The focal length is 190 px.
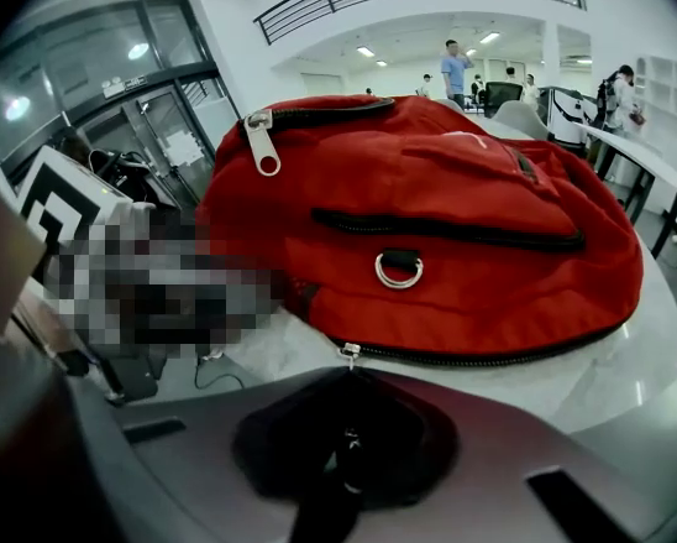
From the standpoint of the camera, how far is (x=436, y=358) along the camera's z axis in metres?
0.094

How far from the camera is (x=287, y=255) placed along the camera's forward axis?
0.143 metres

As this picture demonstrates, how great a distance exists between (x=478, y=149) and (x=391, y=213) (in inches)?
3.45

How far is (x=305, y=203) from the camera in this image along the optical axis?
0.385 ft

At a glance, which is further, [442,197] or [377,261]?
[377,261]

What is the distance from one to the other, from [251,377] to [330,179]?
161 millimetres

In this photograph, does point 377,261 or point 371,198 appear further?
point 377,261

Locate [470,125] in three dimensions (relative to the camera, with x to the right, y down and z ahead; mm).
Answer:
(167, -192, 173)

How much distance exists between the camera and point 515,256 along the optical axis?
0.098 meters

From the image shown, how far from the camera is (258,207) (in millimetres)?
127

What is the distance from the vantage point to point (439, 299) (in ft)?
0.358

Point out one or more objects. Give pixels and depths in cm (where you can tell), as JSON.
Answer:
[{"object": "black zipper", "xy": [481, 359], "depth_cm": 8.2}, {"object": "metal ring", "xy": [398, 269]}]

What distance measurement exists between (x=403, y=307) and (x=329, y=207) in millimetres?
80

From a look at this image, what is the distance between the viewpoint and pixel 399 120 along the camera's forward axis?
167 millimetres

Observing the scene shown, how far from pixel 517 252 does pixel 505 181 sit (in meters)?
0.050

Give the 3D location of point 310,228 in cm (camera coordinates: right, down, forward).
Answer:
(-2.0, -3.1, 13.1)

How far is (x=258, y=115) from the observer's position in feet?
0.289

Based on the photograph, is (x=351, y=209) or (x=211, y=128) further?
(x=211, y=128)
